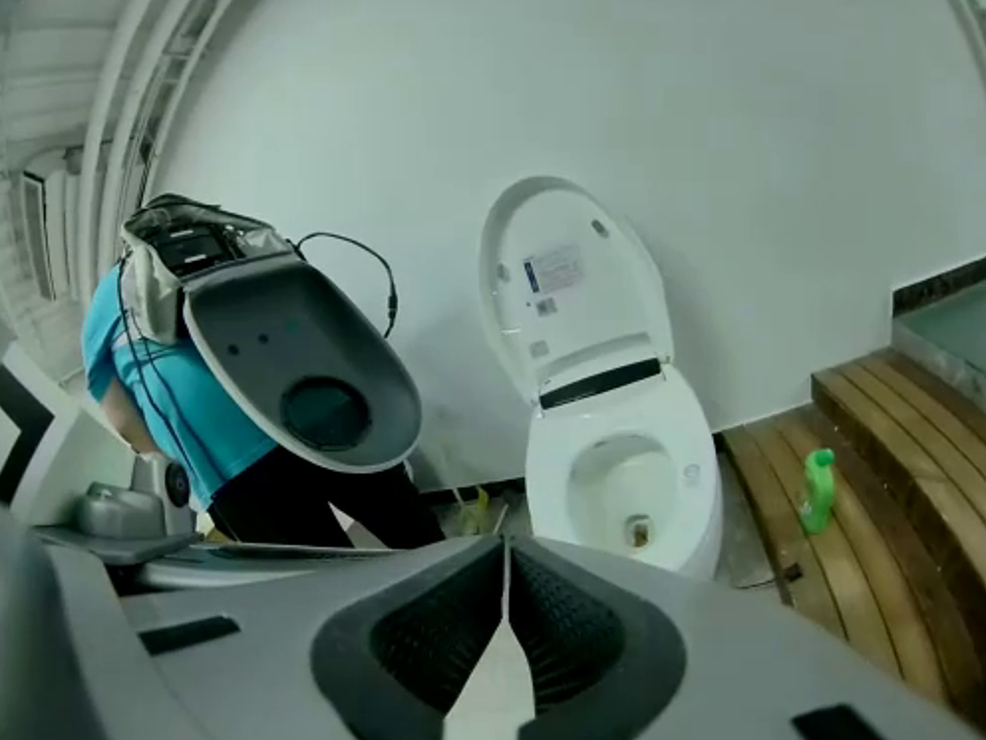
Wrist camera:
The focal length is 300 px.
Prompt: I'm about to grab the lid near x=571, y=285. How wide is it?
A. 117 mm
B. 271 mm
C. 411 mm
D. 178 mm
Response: C

